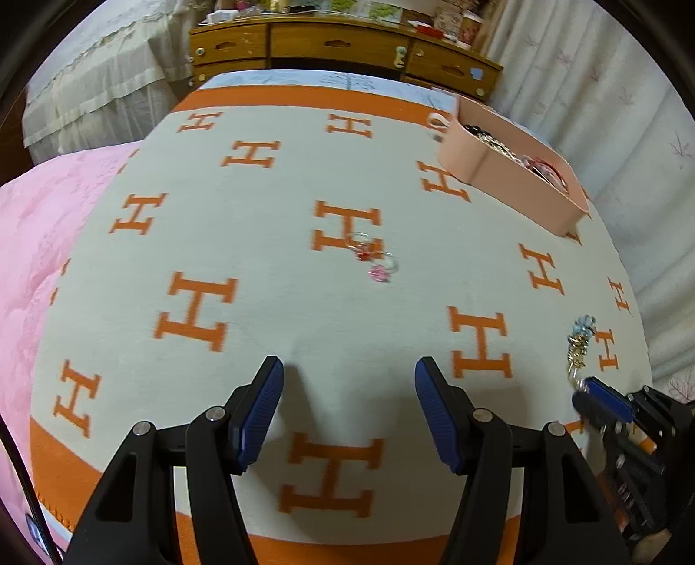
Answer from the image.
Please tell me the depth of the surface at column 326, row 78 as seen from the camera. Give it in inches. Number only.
12.4
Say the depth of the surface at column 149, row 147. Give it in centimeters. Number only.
19.9
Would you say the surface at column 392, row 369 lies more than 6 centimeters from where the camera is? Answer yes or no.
Yes
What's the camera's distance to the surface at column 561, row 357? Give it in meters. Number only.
0.152
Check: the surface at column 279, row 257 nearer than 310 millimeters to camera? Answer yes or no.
Yes
